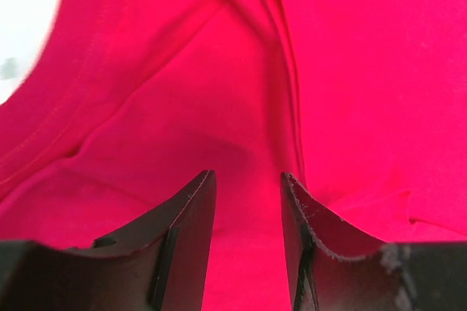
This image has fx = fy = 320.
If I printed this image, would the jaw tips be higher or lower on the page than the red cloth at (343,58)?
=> lower
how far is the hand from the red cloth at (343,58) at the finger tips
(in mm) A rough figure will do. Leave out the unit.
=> 88
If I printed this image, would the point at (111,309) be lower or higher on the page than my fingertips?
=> lower
